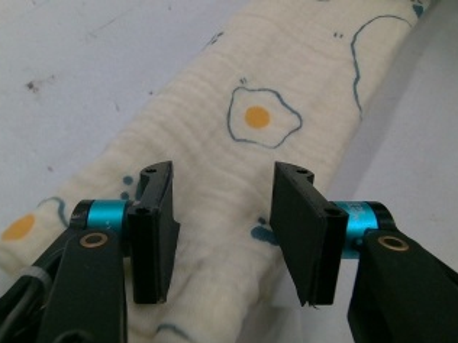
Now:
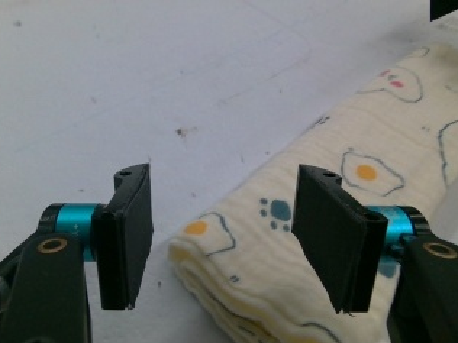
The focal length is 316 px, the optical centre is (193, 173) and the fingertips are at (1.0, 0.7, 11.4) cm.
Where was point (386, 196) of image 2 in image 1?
[278, 146]
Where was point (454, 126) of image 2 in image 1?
[371, 26]
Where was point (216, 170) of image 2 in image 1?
[82, 129]
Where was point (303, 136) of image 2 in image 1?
[189, 66]
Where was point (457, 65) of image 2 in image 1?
out of view
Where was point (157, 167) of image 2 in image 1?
out of view
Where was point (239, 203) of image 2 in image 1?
[92, 183]
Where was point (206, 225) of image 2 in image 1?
[34, 220]
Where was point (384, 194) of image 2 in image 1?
[276, 145]
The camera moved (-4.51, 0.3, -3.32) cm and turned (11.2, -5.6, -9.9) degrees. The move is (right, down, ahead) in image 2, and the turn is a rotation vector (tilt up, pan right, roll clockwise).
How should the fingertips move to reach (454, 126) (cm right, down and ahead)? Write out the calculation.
Same point in image 1: (371, 26)
Lens distortion: small
With the camera's turn undone = (371, 26) rotated by (-11.2, 5.6, 9.9) degrees = (420, 123)
Shift in x = 420 - 454 = -34 px
Pixels from centre = 420 - 193 = 227 px
Depth = (focal length × move right - pixels from centre × move ahead) / shift = (316 × (-4.51) - 227 × (-3.32)) / (-34) = (-1425.16 - (-753.64)) / (-34) = -671.52 / (-34) = 19.8 cm
Right of the camera ≈ 16.6 cm
Down from the camera ≈ -3.0 cm
From the fingertips = (right, down, depth) - fingertips = (16.6, -3.0, 19.8) - (1.0, 0.7, 11.4) = (15.6, -3.7, 8.4) cm
If I closed now, would that point be between the fingertips? no
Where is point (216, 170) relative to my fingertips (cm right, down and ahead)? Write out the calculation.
Same point in image 1: (82, 129)
Lens distortion: small
With the camera's turn undone = (82, 129) rotated by (-11.2, 5.6, 9.9) degrees = (120, 176)
Shift in x = 120 - 216 = -96 px
Pixels from centre = 120 - 193 = -73 px
Depth = (focal length × move right - pixels from centre × move ahead) / shift = (316 × (-4.51) - (-73) × (-3.32)) / (-96) = (-1425.16 - 242.36) / (-96) = -1667.52 / (-96) = 17.4 cm
Right of the camera = (x - centre x) × depth / focal length = (216 - 193) × 17.4 / 316 = 1.3 cm
Down from the camera = (y - centre y) × depth / focal length = (170 - 173) × 17.4 / 316 = -0.2 cm
From the fingertips = (right, down, depth) - fingertips = (1.3, -0.2, 17.4) - (1.0, 0.7, 11.4) = (0.3, -0.9, 6.0) cm
If I closed now, would that point be between the fingertips? no
